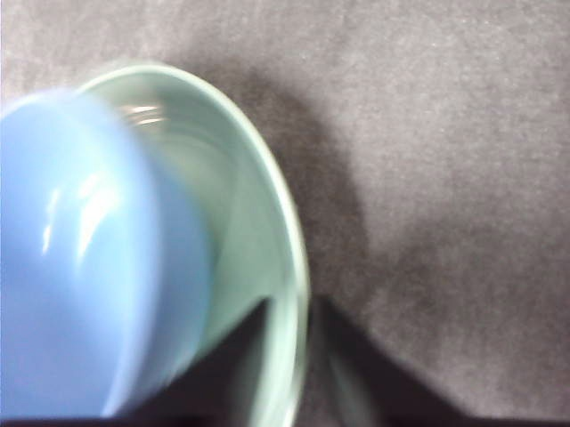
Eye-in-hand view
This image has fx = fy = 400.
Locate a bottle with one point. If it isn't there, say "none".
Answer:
none
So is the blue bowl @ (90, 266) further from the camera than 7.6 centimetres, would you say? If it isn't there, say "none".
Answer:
yep
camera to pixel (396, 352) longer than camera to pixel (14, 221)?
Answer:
nope
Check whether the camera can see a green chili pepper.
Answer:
nope
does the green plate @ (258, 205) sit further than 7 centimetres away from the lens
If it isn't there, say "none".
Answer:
yep
